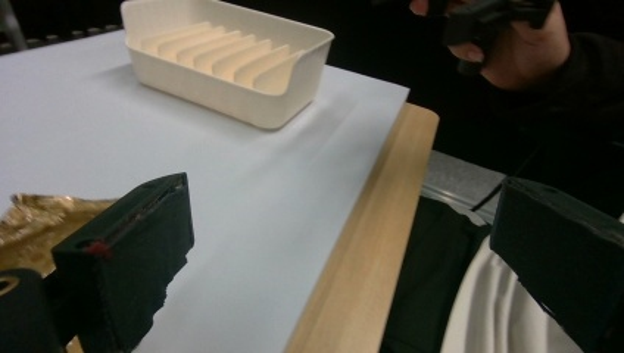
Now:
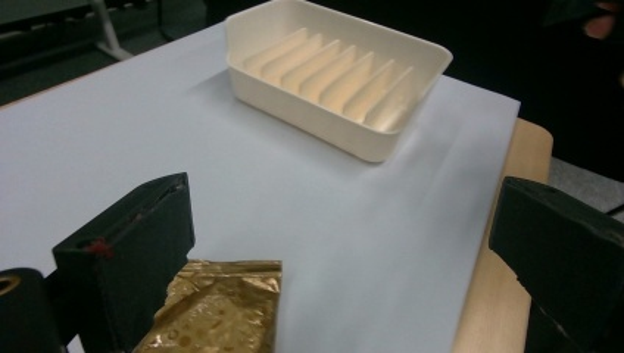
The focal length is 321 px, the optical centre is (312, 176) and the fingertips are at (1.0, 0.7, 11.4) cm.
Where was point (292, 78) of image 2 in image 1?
[187, 54]
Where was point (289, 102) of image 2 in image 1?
[185, 77]
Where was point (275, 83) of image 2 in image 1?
[171, 59]
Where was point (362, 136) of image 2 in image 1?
[254, 101]
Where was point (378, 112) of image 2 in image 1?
[269, 81]
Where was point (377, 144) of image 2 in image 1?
[268, 109]
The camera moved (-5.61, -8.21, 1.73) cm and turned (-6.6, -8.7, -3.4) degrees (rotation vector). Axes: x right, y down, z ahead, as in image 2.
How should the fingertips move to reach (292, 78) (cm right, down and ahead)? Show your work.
Same point in image 1: (187, 54)
Lens distortion: small
Corrected for the turn = (187, 54) rotated by (6.6, 8.7, 3.4) degrees = (244, 10)
Parallax in y = 10 - 78 = -68 px
Pixels from centre = 10 - 176 = -166 px
Depth = (focal length × move down - pixels from centre × move ahead) / parallax = (321 × (-8.21) - (-166) × 1.73) / (-68) = (-2635.41 - (-287.18)) / (-68) = -2348.23 / (-68) = 34.5 cm
Right of the camera = (x - centre x) × depth / focal length = (292 - 312) × 34.5 / 321 = -2.1 cm
Down from the camera = (y - centre y) × depth / focal length = (78 - 176) × 34.5 / 321 = -10.5 cm
Offset = (right, down, depth) - fingertips = (-2.1, -10.5, 34.5) - (1.0, 0.7, 11.4) = (-3.1, -11.2, 23.1) cm
If I closed now, would that point be between the fingertips? no
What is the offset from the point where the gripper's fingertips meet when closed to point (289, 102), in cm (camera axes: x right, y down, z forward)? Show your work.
Same point in image 1: (185, 77)
Lens distortion: small
Corrected for the turn = (185, 77) rotated by (6.6, 8.7, 3.4) degrees = (241, 34)
Parallax in y = 34 - 102 = -68 px
Pixels from centre = 34 - 176 = -142 px
Depth = (focal length × move down - pixels from centre × move ahead) / parallax = (321 × (-8.21) - (-142) × 1.73) / (-68) = (-2635.41 - (-245.66)) / (-68) = -2389.75 / (-68) = 35.1 cm
Right of the camera = (x - centre x) × depth / focal length = (289 - 312) × 35.1 / 321 = -2.5 cm
Down from the camera = (y - centre y) × depth / focal length = (102 - 176) × 35.1 / 321 = -8.1 cm
Offset = (right, down, depth) - fingertips = (-2.5, -8.1, 35.1) - (1.0, 0.7, 11.4) = (-3.5, -8.8, 23.7) cm
If I closed now, would that point be between the fingertips? no
